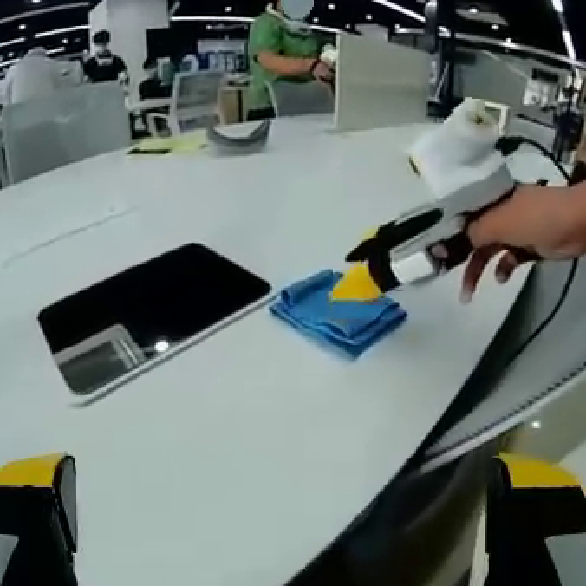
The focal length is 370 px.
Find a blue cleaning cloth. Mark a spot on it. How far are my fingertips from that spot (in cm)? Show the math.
Where the fingertips would meet: at (263, 440), depth ≈ 12.4 cm
Blue cleaning cloth: at (347, 326), depth ≈ 33.2 cm
Ahead = object depth - fingertip depth = 33.2 - 12.4 = 20.8 cm
Right of the fingertips ≈ 7.3 cm
Down from the fingertips ≈ -2.5 cm
Total distance = sqrt(ahead^2 + right^2 + down^2) = sqrt(20.8^2 + 7.3^2 + (-2.5)^2) = 22.2 cm
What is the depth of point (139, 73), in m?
4.653
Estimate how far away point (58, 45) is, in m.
4.311
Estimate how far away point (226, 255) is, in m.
0.469
